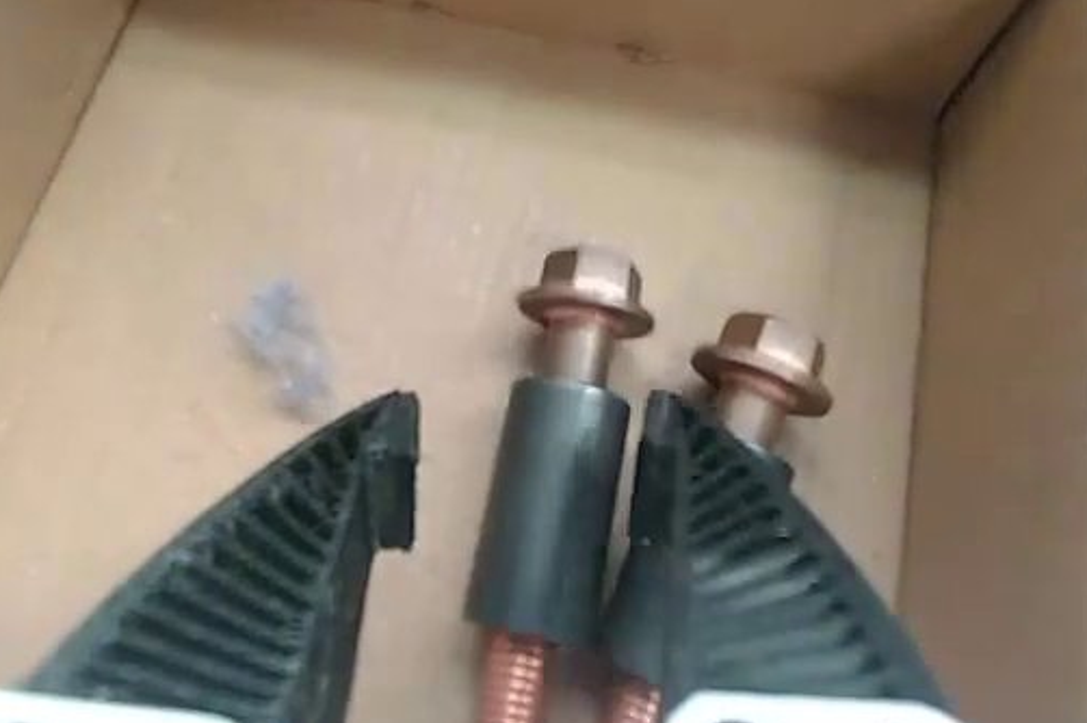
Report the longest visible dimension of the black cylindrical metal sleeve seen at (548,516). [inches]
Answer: 1.3
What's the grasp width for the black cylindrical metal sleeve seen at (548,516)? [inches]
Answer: 0.7
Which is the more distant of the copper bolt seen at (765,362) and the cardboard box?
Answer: cardboard box
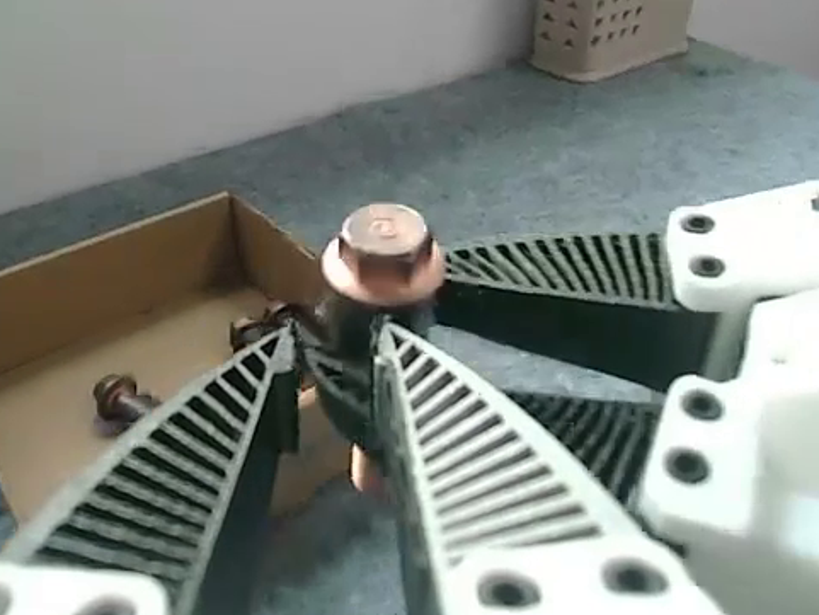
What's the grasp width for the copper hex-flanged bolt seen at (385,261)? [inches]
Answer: 0.8
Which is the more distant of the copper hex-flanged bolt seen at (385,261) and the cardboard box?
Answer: cardboard box
